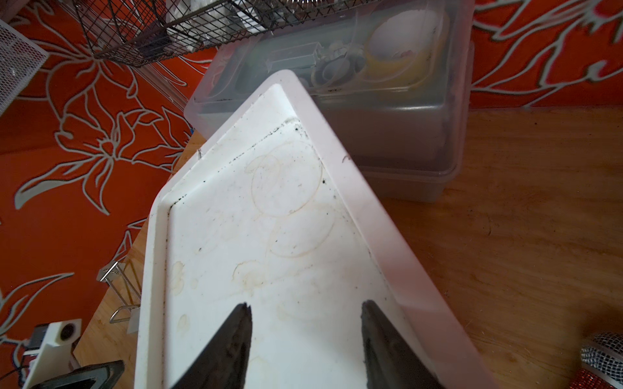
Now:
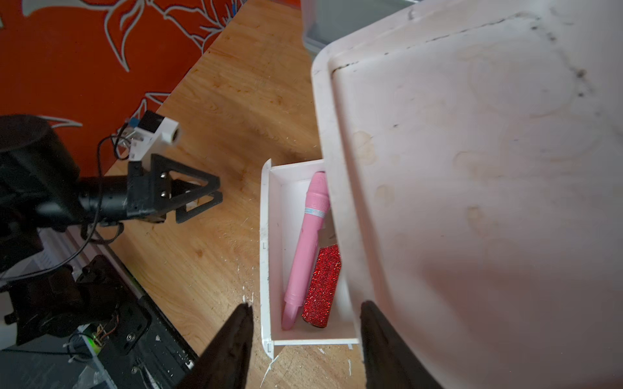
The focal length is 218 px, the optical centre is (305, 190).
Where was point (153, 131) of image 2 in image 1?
moved
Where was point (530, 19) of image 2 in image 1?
[294, 122]
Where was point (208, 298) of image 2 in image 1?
out of view
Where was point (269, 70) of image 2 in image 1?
hidden
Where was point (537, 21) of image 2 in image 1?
[298, 123]
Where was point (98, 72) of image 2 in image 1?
[82, 226]
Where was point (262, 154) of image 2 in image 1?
hidden
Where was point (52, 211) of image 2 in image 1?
moved
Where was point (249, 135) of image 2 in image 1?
hidden
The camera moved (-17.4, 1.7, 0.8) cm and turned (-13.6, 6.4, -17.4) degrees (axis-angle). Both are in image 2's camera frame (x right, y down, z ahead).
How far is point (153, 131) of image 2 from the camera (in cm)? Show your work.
Same point in image 1: it moved, so can't triangulate
Depth ≈ 30.2 cm
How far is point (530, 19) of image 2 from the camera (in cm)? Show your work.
Same point in image 1: (294, 122)
Lens distortion: small, but non-square pixels can throw off triangulation
Depth ≈ 16.0 cm
